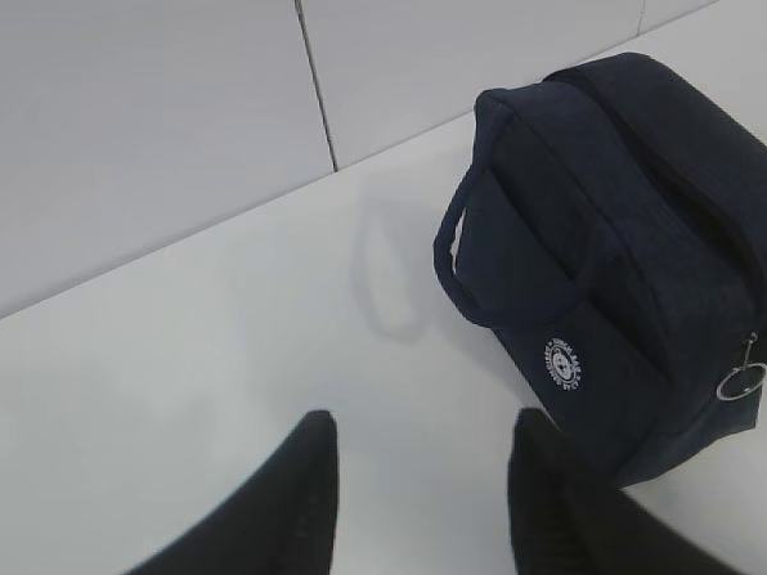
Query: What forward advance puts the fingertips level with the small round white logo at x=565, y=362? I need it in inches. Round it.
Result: ~9 inches
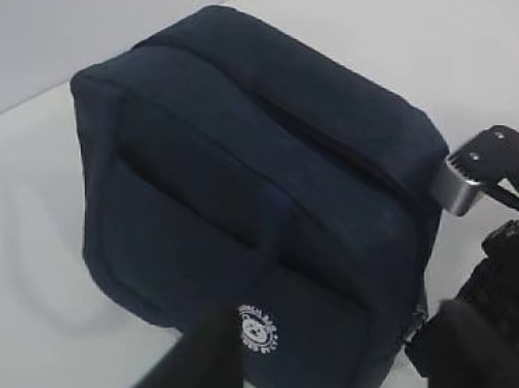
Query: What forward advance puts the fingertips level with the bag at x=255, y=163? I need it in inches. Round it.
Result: ~8 inches
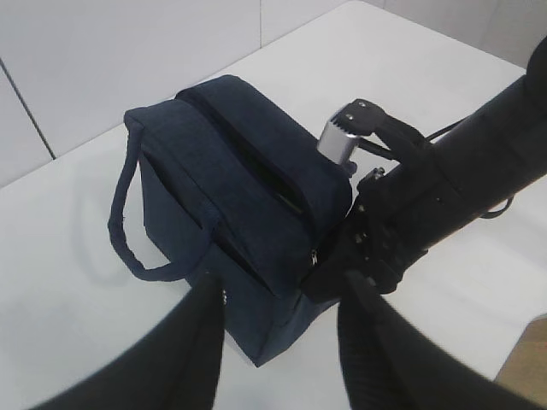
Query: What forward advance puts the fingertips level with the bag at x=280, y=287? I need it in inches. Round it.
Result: ~6 inches
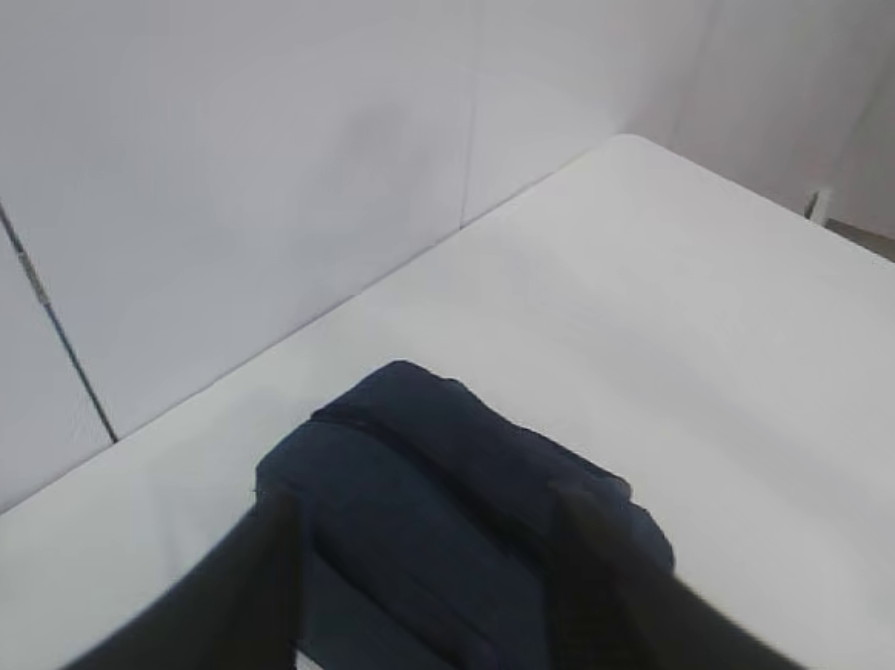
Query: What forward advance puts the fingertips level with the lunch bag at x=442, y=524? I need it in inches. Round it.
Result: ~8 inches
